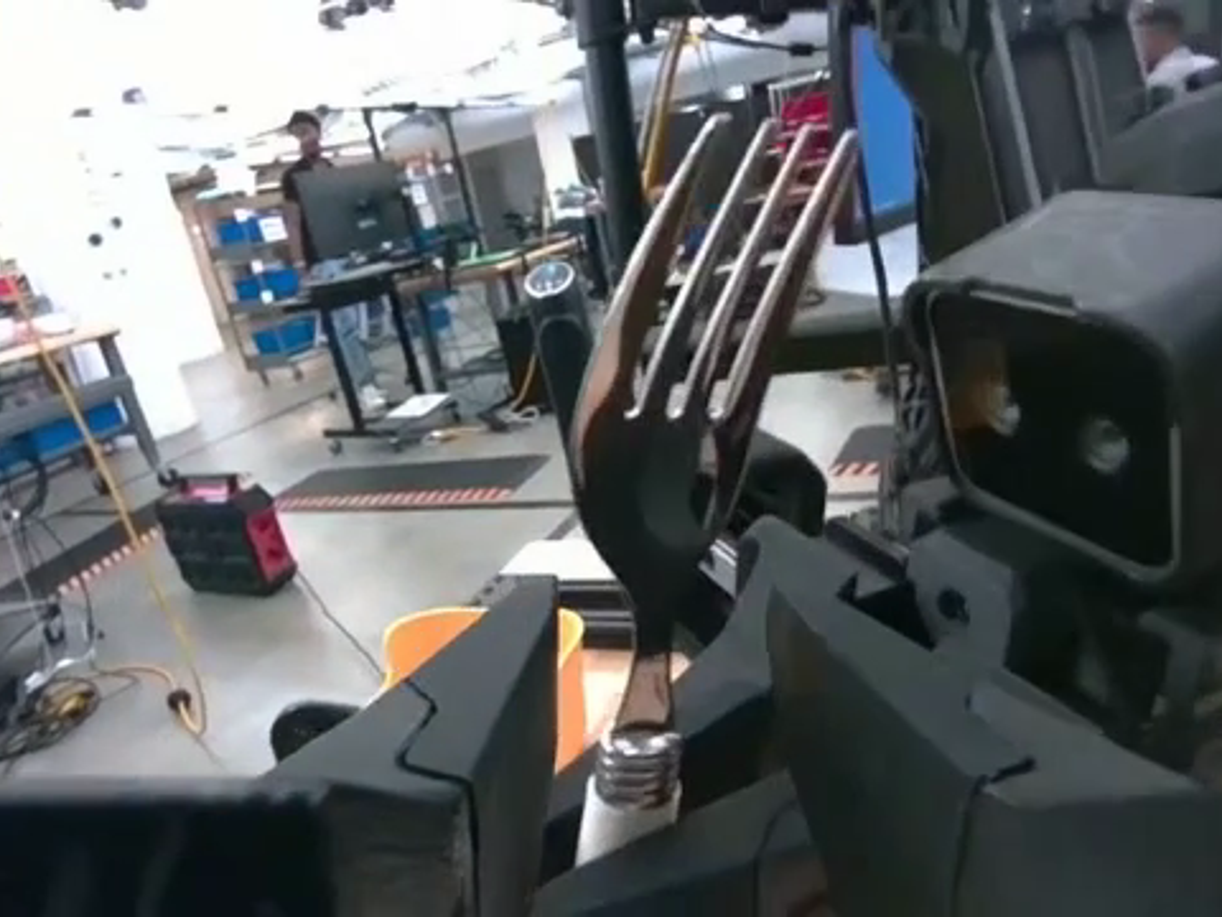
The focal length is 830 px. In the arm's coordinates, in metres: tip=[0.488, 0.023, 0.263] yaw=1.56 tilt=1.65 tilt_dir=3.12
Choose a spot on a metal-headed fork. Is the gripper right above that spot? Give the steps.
Metal-headed fork: pixel (647, 434)
Where the gripper would land: (681, 696)
Offset right in the picture ≈ 0.002 m
Offset up in the picture ≈ 0.004 m
Picture right, in the arm's axes = (cos(yaw), sin(yaw)) = (cos(1.56), sin(1.56)) = (0.011, 1.000)
Picture up, in the arm's axes = (-sin(yaw), cos(yaw)) = (-1.000, 0.011)
Move = offset right * picture right + offset up * picture up = 0.002 * (0.011, 1.000) + 0.004 * (-1.000, 0.011) = (-0.004, 0.002) m
Target = tip + move = (0.488, 0.023) + (-0.004, 0.002) = (0.484, 0.025) m
Length of the move = sqrt((-0.004)^2 + 0.002^2) = 0.004 m
Lined up (within 0.02 m)? 0.004 < 0.02, so yes
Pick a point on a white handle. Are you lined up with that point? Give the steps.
White handle: pixel (614, 826)
Where the gripper would land: (681, 696)
Offset right in the picture ≈ -0.012 m
Offset up in the picture ≈ -0.006 m
Picture right, in the arm's axes = (cos(yaw), sin(yaw)) = (cos(1.56), sin(1.56)) = (0.011, 1.000)
Picture up, in the arm's axes = (-sin(yaw), cos(yaw)) = (-1.000, 0.011)
Move = offset right * picture right + offset up * picture up = -0.012 * (0.011, 1.000) + (-0.006) * (-1.000, 0.011) = (0.006, -0.012) m
Target = tip + move = (0.488, 0.023) + (0.006, -0.012) = (0.494, 0.011) m
Length of the move = sqrt(0.006^2 + (-0.012)^2) = 0.013 m
Lined up (within 0.02 m)? 0.013 < 0.02, so yes
